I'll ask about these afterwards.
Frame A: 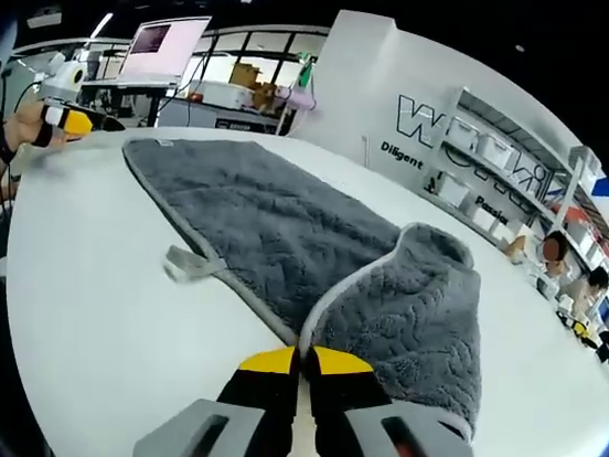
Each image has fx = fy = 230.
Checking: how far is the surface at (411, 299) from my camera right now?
about 0.5 ft
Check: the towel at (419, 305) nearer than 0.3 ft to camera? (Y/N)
N
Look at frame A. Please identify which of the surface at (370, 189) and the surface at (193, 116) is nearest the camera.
the surface at (370, 189)
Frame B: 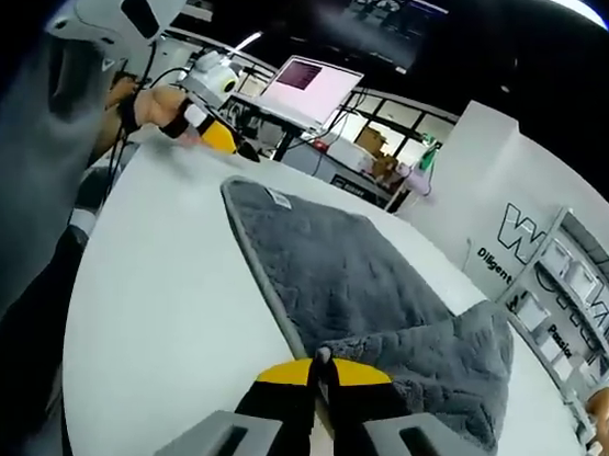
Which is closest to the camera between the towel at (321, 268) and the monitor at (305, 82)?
the towel
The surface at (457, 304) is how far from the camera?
about 1.3 ft
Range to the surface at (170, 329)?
about 0.3 ft
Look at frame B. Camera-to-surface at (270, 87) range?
about 2.5 ft
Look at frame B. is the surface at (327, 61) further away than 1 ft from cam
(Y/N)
Y
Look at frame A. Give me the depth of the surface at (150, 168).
about 0.8 ft
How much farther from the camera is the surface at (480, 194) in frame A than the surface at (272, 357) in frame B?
6.3 ft
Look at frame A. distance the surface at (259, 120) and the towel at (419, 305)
about 8.3 ft
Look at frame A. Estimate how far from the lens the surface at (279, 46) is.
about 10.2 ft
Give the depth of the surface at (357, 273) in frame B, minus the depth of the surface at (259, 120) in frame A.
-6.7 ft
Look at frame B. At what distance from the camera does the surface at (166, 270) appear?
about 0.4 ft
